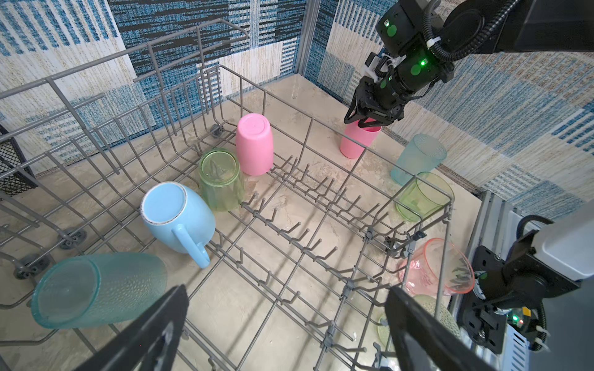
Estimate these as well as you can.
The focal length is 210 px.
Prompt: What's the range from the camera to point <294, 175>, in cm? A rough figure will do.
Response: 51 centimeters.

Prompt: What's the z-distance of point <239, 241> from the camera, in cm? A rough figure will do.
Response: 40 centimeters.

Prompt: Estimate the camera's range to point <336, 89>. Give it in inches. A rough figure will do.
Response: 31 inches.

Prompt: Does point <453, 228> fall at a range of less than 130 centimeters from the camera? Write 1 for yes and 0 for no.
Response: 1

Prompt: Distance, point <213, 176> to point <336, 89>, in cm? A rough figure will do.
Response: 64 centimeters.

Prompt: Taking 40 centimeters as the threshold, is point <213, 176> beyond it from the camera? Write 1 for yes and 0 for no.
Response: 0

